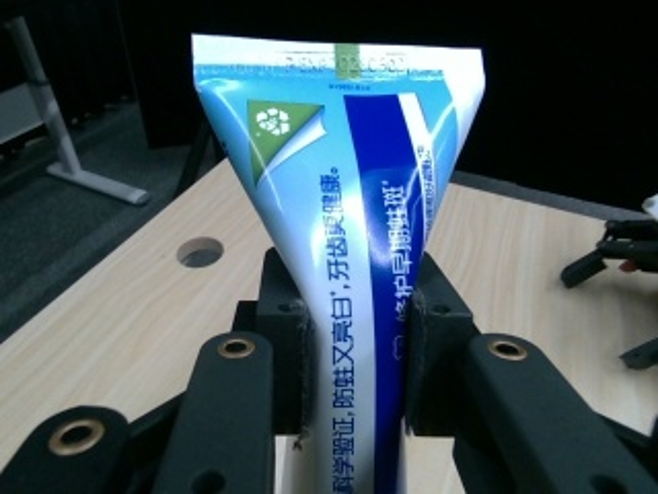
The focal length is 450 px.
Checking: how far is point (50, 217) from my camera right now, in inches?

65.1 in

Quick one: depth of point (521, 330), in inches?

16.1 in

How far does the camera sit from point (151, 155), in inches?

79.9 in

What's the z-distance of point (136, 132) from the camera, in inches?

86.5 in

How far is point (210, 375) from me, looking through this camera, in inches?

2.5 in

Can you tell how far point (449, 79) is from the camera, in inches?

3.6 in

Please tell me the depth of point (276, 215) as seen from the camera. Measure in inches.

3.3 in

